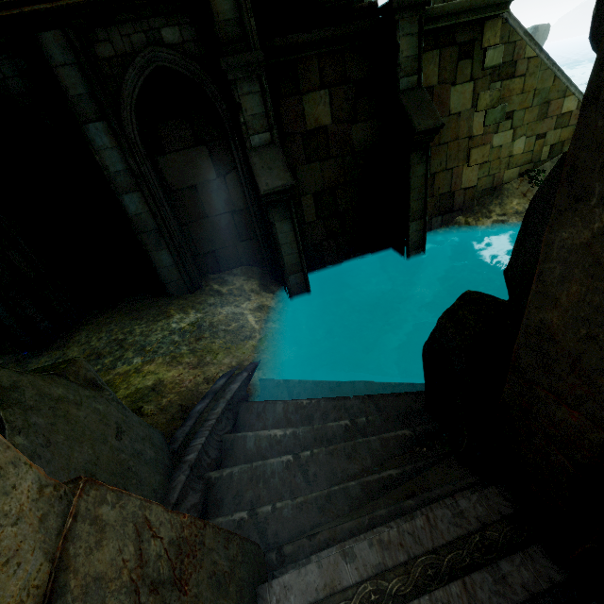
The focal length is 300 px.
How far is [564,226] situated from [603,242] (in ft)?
0.45

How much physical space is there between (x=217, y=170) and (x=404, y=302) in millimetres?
5410

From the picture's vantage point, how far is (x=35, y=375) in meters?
2.51

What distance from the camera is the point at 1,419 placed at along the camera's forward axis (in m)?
1.94

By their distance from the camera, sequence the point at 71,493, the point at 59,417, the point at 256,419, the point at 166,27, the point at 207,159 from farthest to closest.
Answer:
the point at 207,159
the point at 166,27
the point at 256,419
the point at 59,417
the point at 71,493

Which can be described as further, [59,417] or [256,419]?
[256,419]

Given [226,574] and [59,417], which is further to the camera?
[59,417]

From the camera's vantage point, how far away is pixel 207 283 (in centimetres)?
781

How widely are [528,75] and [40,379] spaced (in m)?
11.3

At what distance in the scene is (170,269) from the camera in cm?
709

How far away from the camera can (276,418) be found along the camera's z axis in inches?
177

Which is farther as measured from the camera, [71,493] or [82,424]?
[82,424]

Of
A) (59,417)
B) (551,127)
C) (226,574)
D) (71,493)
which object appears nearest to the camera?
(71,493)

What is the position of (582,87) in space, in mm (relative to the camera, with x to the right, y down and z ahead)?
(56217, -42990, 60469)

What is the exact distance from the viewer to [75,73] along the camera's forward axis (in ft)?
16.5

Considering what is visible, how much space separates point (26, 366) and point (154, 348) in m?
2.61

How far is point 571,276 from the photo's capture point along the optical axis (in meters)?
1.16

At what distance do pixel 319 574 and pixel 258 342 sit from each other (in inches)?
189

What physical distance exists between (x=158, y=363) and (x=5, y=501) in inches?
196

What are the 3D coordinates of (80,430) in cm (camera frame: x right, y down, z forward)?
(-181, 106, 248)

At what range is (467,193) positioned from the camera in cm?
889

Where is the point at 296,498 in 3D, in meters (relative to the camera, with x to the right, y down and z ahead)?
(-0.05, 1.79, 2.75)

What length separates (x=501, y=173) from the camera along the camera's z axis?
29.0ft
